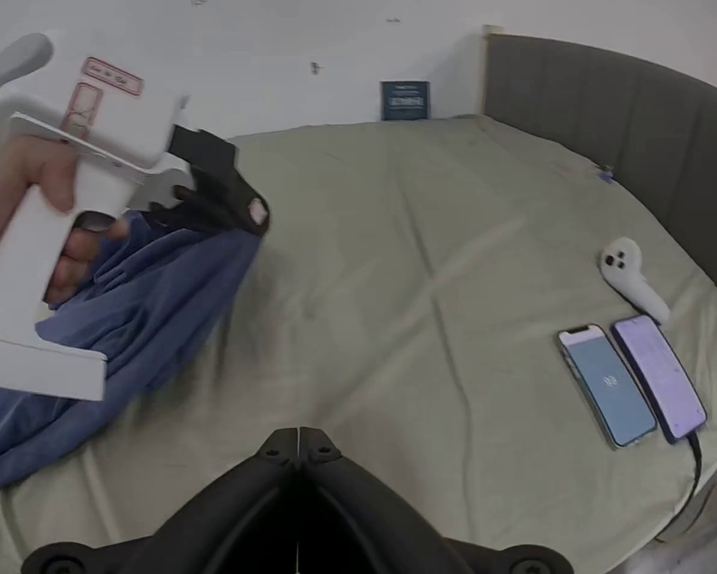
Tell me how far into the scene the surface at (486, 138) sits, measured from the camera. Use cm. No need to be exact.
81 cm from the camera.

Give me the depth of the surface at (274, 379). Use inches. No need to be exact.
That's 12 in.

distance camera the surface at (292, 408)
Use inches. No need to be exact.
It's 11 in away.

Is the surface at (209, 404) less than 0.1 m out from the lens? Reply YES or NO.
NO

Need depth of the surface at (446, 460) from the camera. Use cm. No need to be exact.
It's roughly 24 cm from the lens.

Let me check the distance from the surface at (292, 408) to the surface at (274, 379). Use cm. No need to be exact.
I'd say 4 cm.

